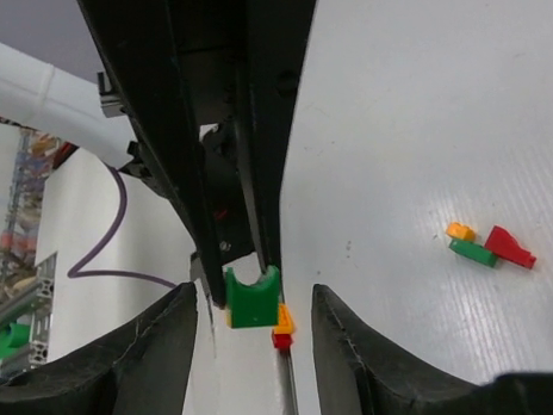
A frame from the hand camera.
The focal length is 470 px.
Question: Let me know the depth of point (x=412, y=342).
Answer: 36.8 cm

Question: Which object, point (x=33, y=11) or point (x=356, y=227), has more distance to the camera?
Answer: Point (x=33, y=11)

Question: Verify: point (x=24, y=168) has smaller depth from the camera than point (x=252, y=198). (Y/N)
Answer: N

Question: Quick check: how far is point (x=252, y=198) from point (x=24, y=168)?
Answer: 235.3 cm

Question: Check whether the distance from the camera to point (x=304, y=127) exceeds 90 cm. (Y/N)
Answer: N

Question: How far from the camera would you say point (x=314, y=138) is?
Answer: 51.9 cm

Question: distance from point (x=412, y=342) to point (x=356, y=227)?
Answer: 12.0 cm

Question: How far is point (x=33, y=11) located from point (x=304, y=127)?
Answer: 43.3 cm

